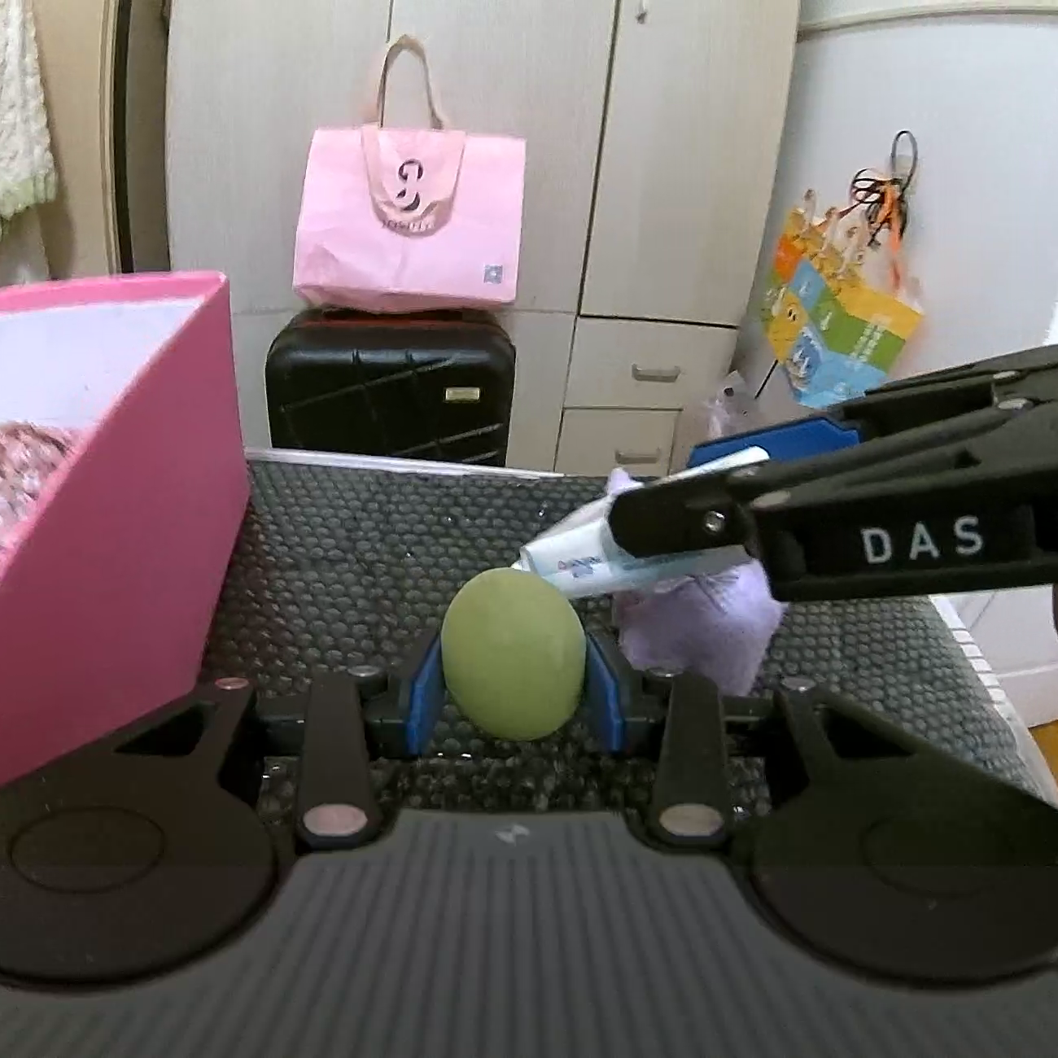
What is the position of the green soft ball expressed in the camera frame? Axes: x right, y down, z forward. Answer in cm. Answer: (0.1, 3.0, 13.0)
